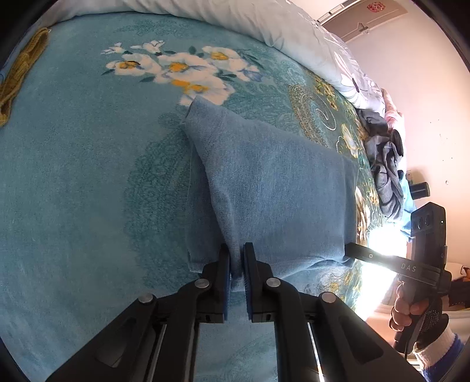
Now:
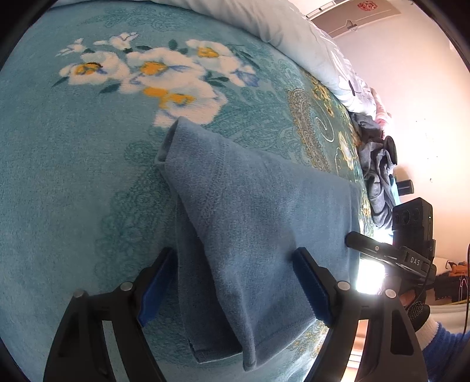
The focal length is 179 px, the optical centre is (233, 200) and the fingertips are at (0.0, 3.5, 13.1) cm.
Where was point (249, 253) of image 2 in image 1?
[236, 175]
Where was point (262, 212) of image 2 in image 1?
[248, 152]
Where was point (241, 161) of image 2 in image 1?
[236, 122]
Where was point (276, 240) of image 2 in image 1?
[260, 174]
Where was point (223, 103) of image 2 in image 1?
[231, 92]
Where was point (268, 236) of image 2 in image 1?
[253, 169]
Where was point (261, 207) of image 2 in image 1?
[248, 148]
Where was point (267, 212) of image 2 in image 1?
[252, 152]
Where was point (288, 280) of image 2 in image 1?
[278, 218]
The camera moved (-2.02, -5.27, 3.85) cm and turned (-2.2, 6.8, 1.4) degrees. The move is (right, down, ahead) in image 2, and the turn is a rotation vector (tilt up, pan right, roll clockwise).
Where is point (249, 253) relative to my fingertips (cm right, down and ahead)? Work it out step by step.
In image 1: (236, 175)
Lens distortion: small
Corrected for the turn = (236, 175) rotated by (2.2, -6.8, -1.4) degrees = (214, 168)
Parallax in y = 168 − 253 = -85 px
Pixels from centre = 168 − 200 = -32 px
Depth = (focal length × move down − pixels from centre × move ahead) ÷ parallax = (179 × (-5.27) − (-32) × 3.85) ÷ (-85) = (-943.33 − (-123.2)) ÷ (-85) = -820.13 ÷ (-85) = 9.6 cm
Right of the camera = (x − centre x) × depth ÷ focal length = (249 − 233) × 9.6 ÷ 179 = 0.9 cm
Down from the camera = (y − centre y) × depth ÷ focal length = (253 − 200) × 9.6 ÷ 179 = 2.8 cm
Offset = (right, down, depth) − fingertips = (0.9, 2.8, 9.6) − (0.0, 3.5, 13.1) = (0.9, -0.7, -3.5) cm
Between the fingers? maybe
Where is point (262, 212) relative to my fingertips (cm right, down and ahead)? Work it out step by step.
In image 1: (248, 152)
Lens distortion: small
Corrected for the turn = (248, 152) rotated by (2.2, -6.8, -1.4) degrees = (225, 145)
Parallax in y = 145 − 212 = -67 px
Pixels from centre = 145 − 200 = -55 px
Depth = (focal length × move down − pixels from centre × move ahead) ÷ parallax = (179 × (-5.27) − (-55) × 3.85) ÷ (-67) = (-943.33 − (-211.75)) ÷ (-67) = -731.58 ÷ (-67) = 10.9 cm
Right of the camera = (x − centre x) × depth ÷ focal length = (262 − 233) × 10.9 ÷ 179 = 1.8 cm
Down from the camera = (y − centre y) × depth ÷ focal length = (212 − 200) × 10.9 ÷ 179 = 0.7 cm
Offset = (right, down, depth) − fingertips = (1.8, 0.7, 10.9) − (0.0, 3.5, 13.1) = (1.8, -2.8, -2.2) cm
Between the fingers? no
